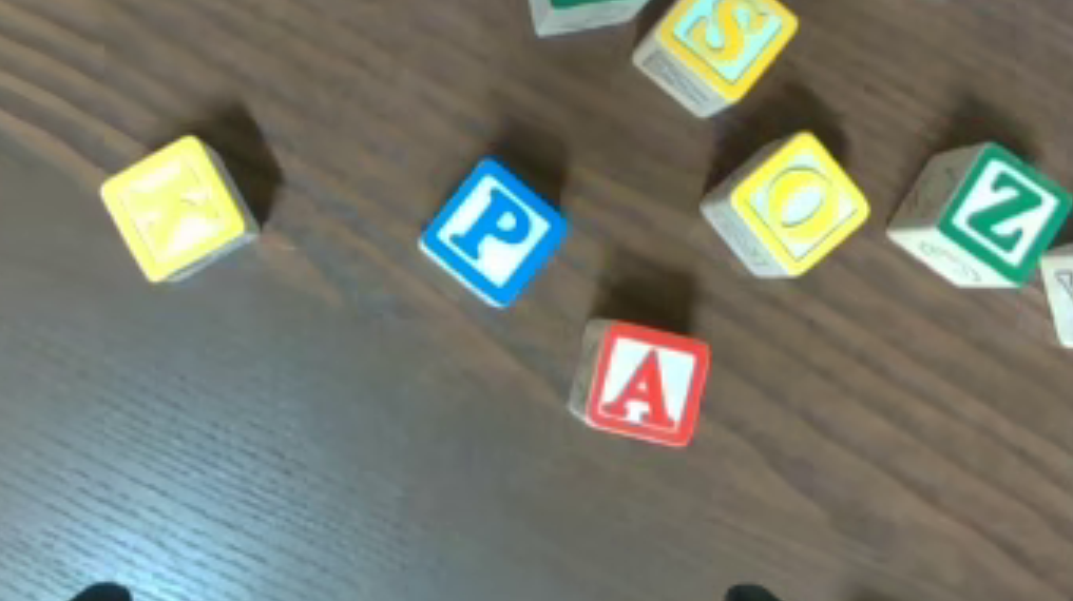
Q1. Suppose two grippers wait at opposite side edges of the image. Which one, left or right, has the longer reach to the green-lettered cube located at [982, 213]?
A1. left

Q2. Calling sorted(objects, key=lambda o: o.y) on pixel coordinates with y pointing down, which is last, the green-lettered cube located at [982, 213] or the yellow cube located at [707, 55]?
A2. the green-lettered cube

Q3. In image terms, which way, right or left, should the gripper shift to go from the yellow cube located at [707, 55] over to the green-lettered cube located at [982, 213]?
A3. right

